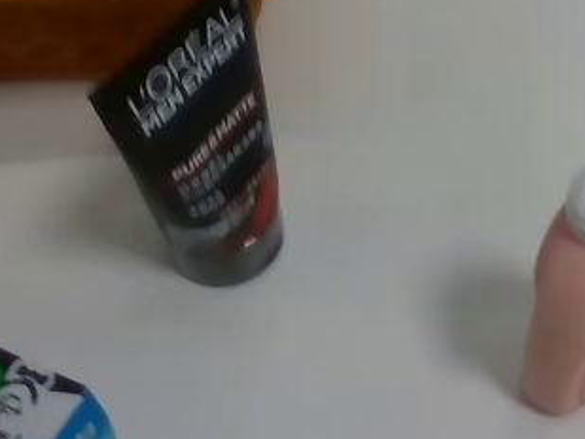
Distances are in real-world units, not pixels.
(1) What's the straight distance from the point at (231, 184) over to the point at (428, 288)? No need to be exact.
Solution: 9 cm
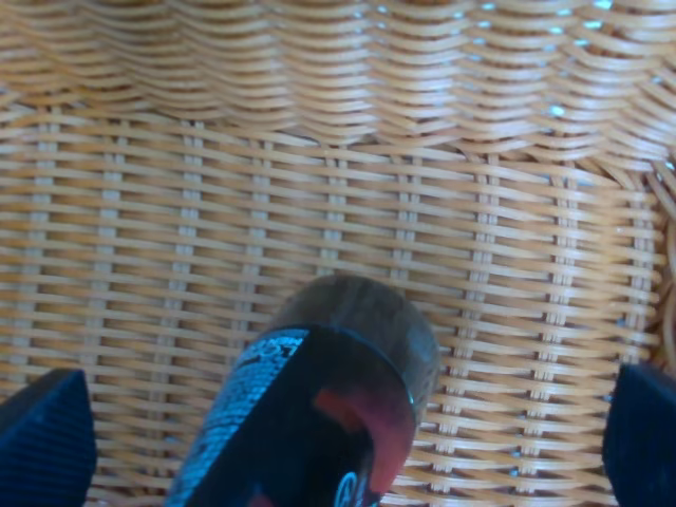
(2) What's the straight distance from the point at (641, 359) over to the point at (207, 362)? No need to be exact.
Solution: 13 cm
